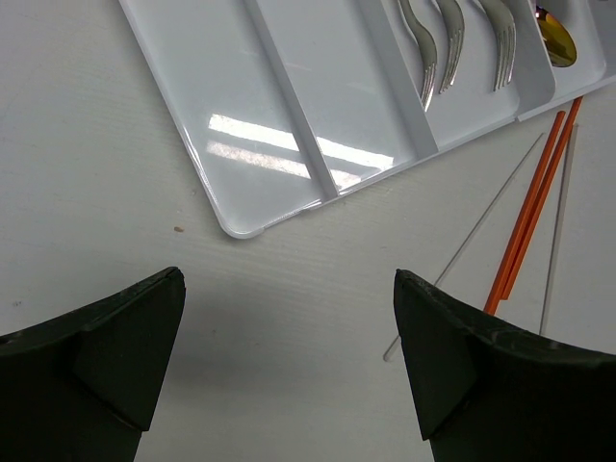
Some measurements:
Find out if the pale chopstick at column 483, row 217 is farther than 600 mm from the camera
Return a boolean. false
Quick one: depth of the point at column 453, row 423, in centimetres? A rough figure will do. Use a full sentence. From the lens, the point at column 453, row 423 is about 9 cm away.
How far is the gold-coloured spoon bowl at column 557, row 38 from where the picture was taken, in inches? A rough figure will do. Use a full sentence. The camera is separated from the gold-coloured spoon bowl at column 557, row 38 by 11 in.
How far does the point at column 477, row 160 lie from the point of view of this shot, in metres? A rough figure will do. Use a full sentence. Measured from the camera, the point at column 477, row 160 is 0.31 m away.
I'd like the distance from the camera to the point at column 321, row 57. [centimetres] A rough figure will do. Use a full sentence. Seen from the camera, the point at column 321, row 57 lies at a depth of 28 cm.
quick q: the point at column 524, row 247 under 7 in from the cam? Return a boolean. false
